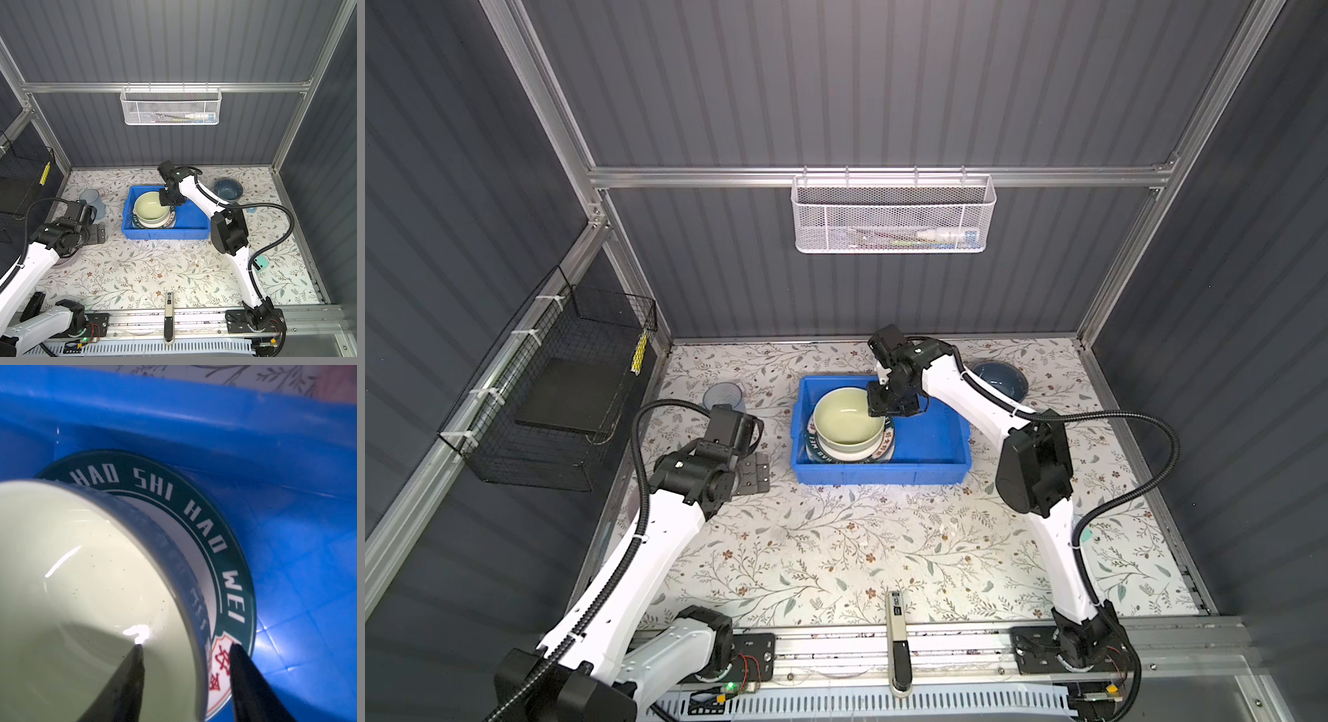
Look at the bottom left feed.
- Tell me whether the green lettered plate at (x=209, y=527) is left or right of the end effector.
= right
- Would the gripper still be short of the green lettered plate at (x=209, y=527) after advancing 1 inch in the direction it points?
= yep
